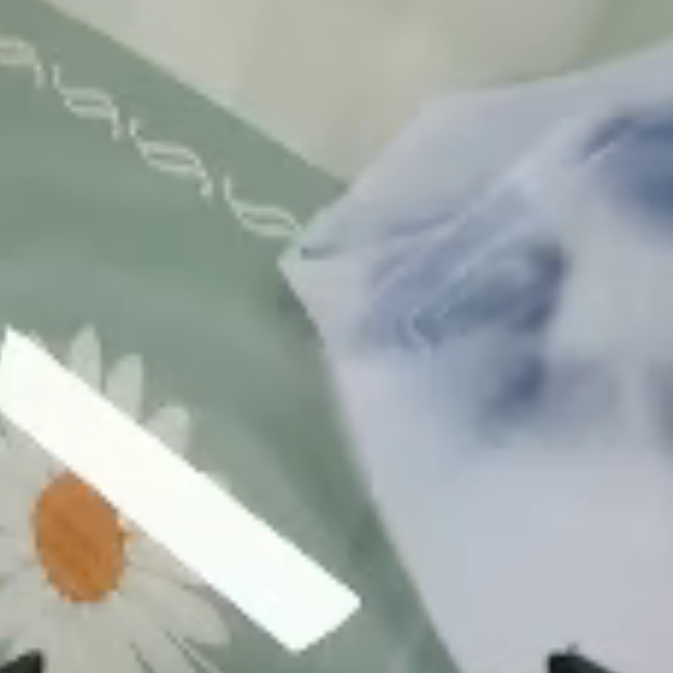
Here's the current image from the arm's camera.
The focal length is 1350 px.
Checking: how far is the surface at (551, 138) from my camera right now?

28.1 cm

Check whether the distance from the camera to the surface at (115, 557) exceeds 60 cm.

no

Is the surface at (433, 91) or the surface at (44, 244) the nearer one?

the surface at (433, 91)

Give an estimate of the distance between the surface at (551, 138) and the surface at (20, 386).

19.1 cm

